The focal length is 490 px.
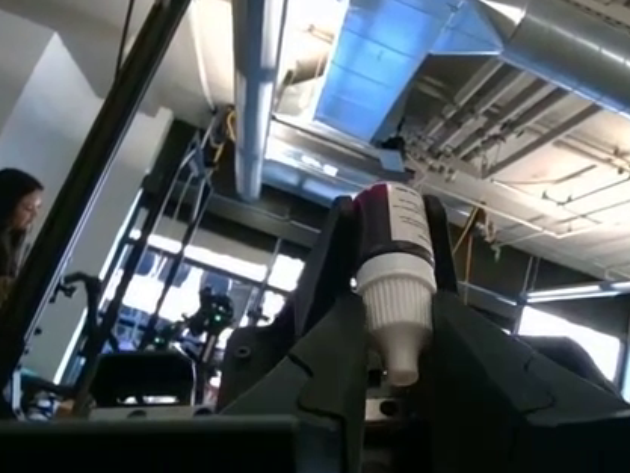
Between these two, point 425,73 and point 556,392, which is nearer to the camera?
point 556,392

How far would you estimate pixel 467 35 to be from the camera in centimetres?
186.8

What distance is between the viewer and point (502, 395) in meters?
0.064

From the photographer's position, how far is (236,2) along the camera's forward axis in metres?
2.055

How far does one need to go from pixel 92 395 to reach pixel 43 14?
164.04 inches

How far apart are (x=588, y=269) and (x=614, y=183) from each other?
1.651 m

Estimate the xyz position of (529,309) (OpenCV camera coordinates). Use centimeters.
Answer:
(209.6, 70.6, 460.7)

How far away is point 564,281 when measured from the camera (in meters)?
4.707

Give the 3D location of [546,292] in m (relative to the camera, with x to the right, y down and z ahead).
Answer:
(2.141, 0.516, 4.354)

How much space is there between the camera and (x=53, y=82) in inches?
149.28

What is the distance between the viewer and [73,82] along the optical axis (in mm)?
4031

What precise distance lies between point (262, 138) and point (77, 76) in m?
1.836

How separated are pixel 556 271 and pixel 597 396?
5259 millimetres

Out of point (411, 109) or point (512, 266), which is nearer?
point (411, 109)

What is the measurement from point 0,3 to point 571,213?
4.520 m

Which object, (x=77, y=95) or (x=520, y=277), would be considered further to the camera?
(x=520, y=277)

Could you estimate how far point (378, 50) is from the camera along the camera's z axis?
2.179 m

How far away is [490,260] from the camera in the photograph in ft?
15.342

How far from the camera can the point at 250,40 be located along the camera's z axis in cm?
224.1

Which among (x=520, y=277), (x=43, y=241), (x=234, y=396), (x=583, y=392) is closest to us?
(x=583, y=392)

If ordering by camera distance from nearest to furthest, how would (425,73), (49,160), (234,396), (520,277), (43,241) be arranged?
(234,396) → (43,241) → (425,73) → (49,160) → (520,277)

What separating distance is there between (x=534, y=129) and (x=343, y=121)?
125.8 cm

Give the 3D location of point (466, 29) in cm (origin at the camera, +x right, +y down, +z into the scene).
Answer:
(58.8, -80.2, 184.8)
